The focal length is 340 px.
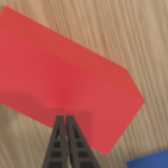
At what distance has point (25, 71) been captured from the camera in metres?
0.17

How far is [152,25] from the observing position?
0.709ft

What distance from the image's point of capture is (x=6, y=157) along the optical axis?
0.25m

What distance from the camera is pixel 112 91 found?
0.18 m

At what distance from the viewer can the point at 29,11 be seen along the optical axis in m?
0.20
